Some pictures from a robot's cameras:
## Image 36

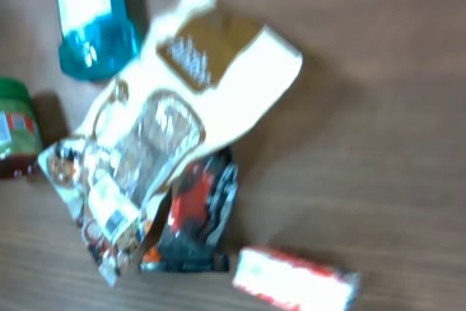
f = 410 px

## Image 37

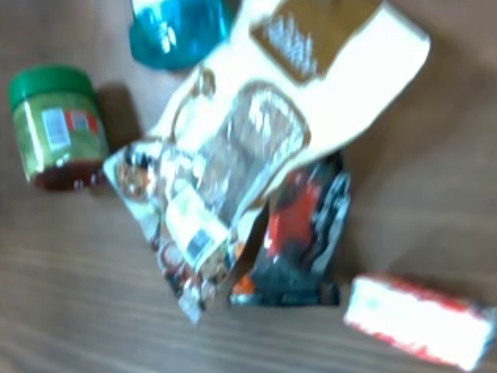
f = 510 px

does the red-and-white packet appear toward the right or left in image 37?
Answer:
right
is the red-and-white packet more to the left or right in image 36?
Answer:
right
